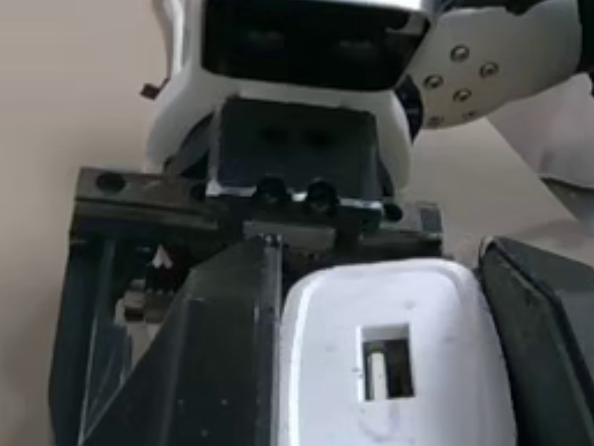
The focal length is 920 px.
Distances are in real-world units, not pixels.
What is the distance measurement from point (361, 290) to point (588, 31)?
21.3 cm

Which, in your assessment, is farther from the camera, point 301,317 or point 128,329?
point 128,329

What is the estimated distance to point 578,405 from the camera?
69 mm

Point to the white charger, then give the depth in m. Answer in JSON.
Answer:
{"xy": [394, 440], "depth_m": 0.080}

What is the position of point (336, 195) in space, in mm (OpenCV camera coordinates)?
(8, -6, 181)

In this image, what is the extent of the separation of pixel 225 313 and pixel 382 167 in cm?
13.2

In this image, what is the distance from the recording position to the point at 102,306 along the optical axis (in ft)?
0.589

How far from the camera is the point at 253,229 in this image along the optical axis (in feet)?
0.592

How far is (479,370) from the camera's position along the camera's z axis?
0.085 metres

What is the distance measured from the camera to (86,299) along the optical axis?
17.9 centimetres

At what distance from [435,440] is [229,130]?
0.379ft

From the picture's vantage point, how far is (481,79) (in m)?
0.288

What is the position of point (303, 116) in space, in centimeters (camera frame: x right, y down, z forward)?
(0.1, -2.2, 19.1)

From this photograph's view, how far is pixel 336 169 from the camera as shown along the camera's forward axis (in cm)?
18.5

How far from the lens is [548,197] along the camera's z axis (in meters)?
0.361

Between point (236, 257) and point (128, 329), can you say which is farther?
point (128, 329)
